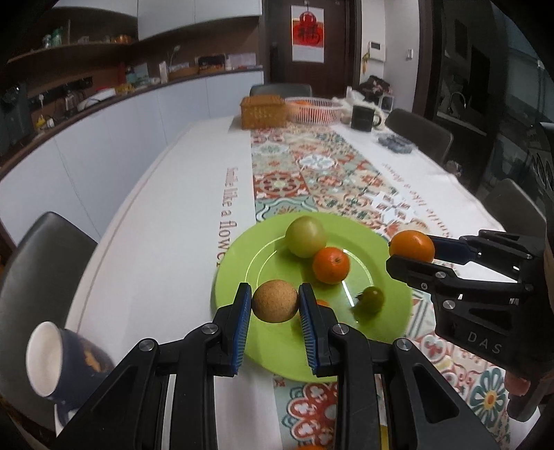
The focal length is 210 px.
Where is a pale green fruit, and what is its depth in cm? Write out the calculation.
Pixel: (305, 236)
Endpoints: (289, 251), (321, 223)
Size in the image = √((321 - 289)² + (251 - 223)²) = 43 px
Physical size ≈ 5.0 cm
Distance = focal length × physical size / size in the image = 210 × 5.0 / 43 = 24.4 cm
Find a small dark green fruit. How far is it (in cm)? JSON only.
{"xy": [371, 299], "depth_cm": 19.2}
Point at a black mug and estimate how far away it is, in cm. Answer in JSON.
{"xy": [363, 118], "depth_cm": 65.5}
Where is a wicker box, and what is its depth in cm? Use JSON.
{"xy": [264, 112], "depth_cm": 64.3}
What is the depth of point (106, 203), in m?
0.836
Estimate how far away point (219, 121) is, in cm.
81.9
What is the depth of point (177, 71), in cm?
125.5
